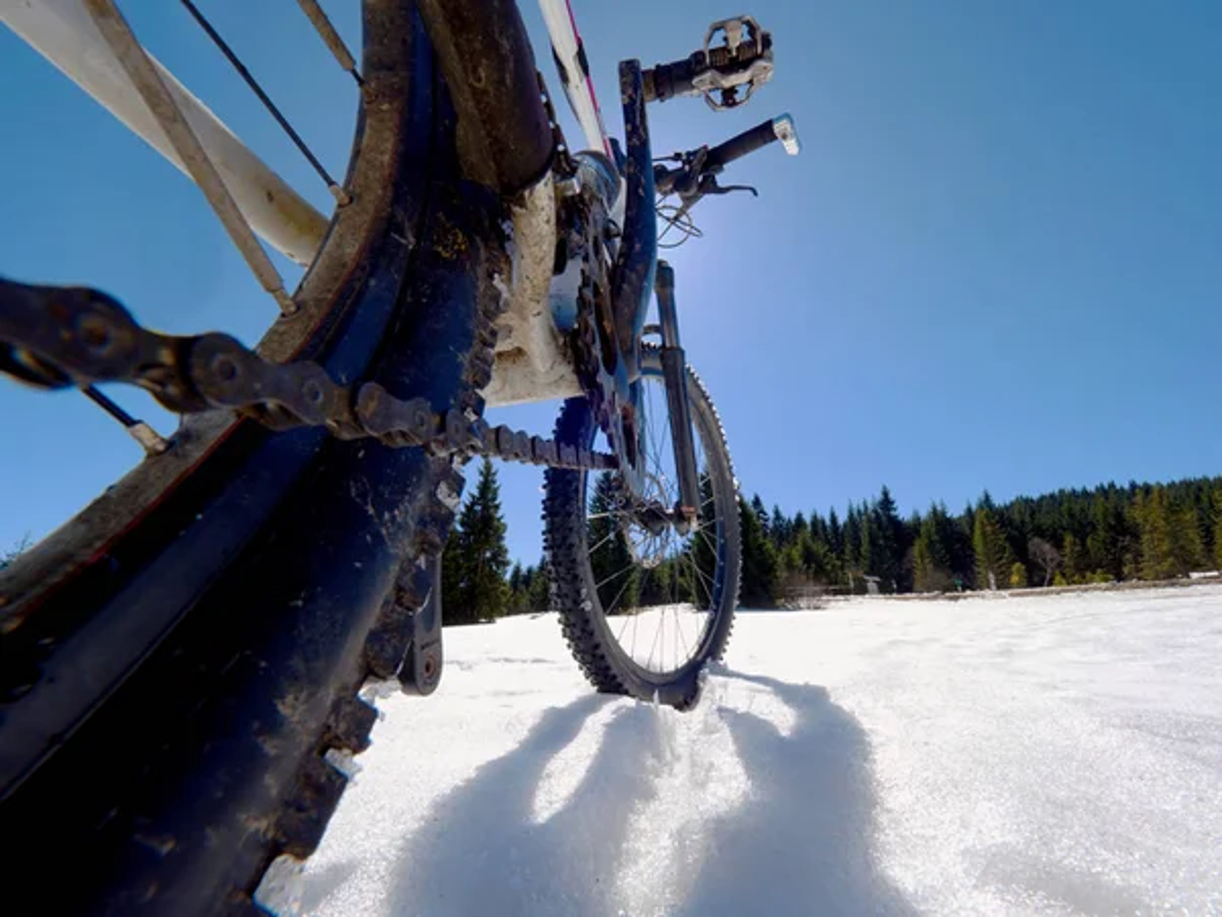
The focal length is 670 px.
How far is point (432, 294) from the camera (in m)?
0.514
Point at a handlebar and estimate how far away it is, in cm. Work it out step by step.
Pixel: (724, 155)
Edge pixels: (656, 188), (795, 127)
Apparent size = √((795 - 656)² + (188 - 127)²) = 152 px
Physical size ≈ 28.9 cm
Depth = focal length × physical size / apparent size = 670 × 28.9 / 152 = 127.4 cm
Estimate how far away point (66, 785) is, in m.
0.355
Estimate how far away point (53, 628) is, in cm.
37.3
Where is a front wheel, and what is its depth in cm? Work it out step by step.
Pixel: (638, 561)
Edge pixels: (646, 349), (646, 699)
Apparent size = 699 - 349 = 350 px
Physical size ≈ 65.4 cm
Depth = focal length × physical size / apparent size = 670 × 65.4 / 350 = 125.2 cm
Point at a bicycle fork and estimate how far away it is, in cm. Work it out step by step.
Pixel: (677, 402)
Edge pixels: (662, 261), (689, 530)
Apparent size = √((689 - 662)² + (530 - 261)²) = 270 px
Physical size ≈ 44.6 cm
Depth = focal length × physical size / apparent size = 670 × 44.6 / 270 = 110.7 cm
